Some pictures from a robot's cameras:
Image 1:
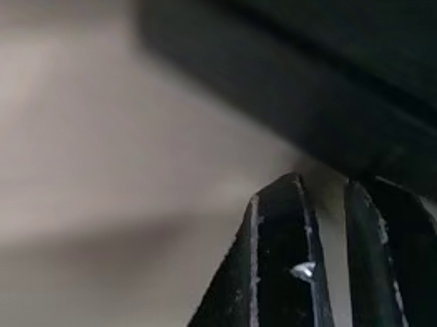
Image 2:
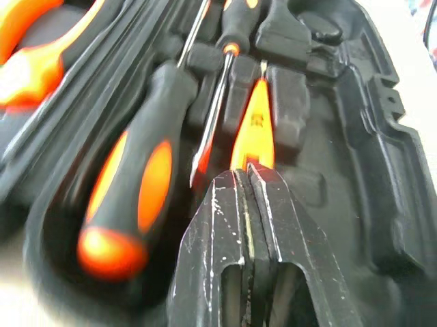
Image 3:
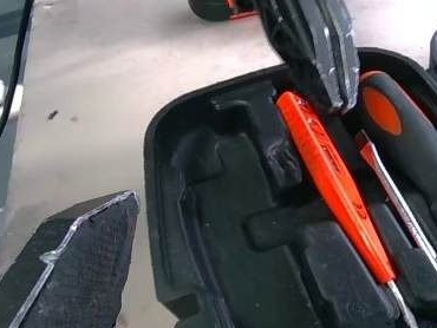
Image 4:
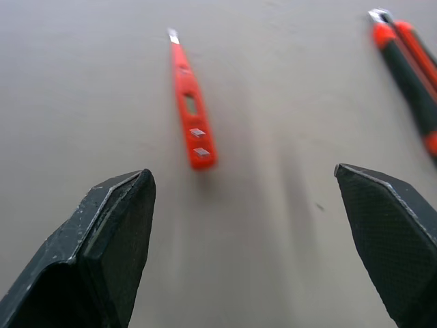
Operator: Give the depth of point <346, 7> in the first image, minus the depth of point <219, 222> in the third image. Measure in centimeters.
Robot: -14.2 cm
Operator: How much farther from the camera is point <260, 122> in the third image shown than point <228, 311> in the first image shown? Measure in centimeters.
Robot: 15.2 cm
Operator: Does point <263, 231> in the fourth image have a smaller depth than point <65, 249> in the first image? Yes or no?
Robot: no
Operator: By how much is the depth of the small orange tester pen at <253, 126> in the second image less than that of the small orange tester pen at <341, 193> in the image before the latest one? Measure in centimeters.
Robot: 6.4 cm
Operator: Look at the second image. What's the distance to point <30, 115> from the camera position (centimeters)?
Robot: 9.6 cm
